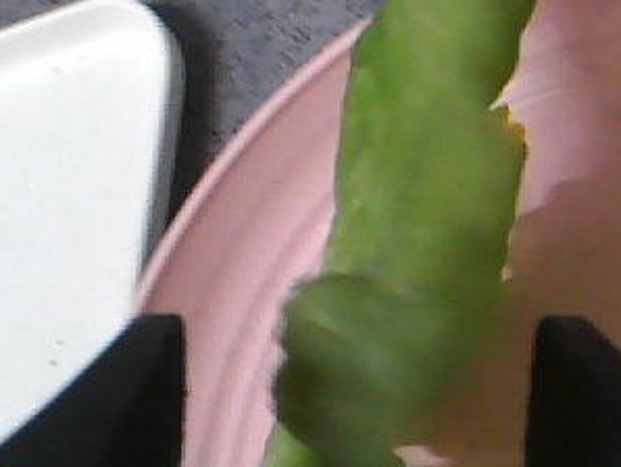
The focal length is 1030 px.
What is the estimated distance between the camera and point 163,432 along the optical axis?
11.0 cm

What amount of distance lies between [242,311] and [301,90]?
0.155ft

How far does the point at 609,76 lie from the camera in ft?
0.623

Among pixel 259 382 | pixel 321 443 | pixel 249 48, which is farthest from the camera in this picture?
pixel 249 48

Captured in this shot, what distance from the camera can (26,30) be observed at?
304 millimetres

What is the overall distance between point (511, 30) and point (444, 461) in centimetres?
9.3

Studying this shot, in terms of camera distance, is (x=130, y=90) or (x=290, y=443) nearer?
(x=290, y=443)

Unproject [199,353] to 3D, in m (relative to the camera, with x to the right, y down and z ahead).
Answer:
(-0.023, 0.024, 0.215)

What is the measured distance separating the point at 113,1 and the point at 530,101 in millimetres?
135

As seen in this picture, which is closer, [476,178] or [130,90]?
[476,178]

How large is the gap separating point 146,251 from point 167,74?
48 mm

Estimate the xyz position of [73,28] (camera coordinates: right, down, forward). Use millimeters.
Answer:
(-68, -59, 295)

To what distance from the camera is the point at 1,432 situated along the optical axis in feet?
0.865

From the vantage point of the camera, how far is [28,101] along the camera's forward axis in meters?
0.303

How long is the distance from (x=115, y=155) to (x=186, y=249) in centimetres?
6.6

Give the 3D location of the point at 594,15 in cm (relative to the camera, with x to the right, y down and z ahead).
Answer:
(5.3, -4.1, 18.9)

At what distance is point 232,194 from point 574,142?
2.78 inches

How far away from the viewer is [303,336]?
12.5 centimetres

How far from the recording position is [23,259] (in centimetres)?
28.1

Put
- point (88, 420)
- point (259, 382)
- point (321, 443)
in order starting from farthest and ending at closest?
point (259, 382)
point (321, 443)
point (88, 420)

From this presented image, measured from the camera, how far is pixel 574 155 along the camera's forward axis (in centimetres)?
19.3

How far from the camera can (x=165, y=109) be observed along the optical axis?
257 millimetres

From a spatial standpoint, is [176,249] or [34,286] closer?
[176,249]
